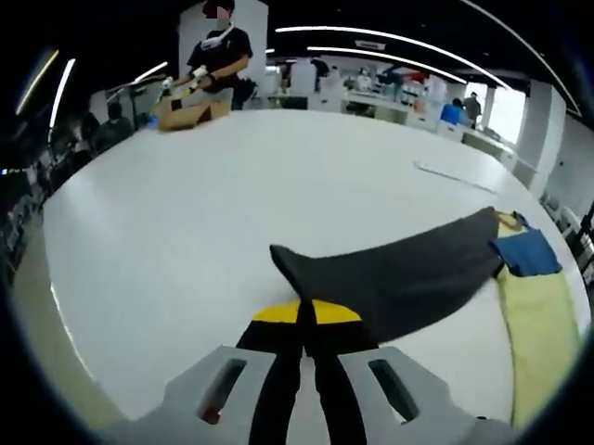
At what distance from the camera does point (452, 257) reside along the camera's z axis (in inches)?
7.71

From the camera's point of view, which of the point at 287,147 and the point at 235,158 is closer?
the point at 235,158

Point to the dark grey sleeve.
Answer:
[400,273]

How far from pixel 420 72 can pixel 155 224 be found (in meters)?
6.814

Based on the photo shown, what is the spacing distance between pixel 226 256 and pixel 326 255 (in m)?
0.114

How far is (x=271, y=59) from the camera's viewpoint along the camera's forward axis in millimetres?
4240

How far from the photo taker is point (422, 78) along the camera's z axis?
3.982m

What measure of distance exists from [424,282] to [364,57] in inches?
247.30

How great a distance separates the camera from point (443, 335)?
0.136 metres

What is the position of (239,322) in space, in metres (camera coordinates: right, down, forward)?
(-0.060, 0.095, 0.157)

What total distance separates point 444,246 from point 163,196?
1.577 feet

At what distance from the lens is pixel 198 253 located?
21.5 cm

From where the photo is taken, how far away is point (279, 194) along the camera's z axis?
1.007 feet

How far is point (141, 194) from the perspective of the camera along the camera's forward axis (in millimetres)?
325

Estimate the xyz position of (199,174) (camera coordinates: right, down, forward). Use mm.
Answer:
(-227, -95, 371)

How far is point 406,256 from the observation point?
20.0 cm

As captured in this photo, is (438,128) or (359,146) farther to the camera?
(438,128)
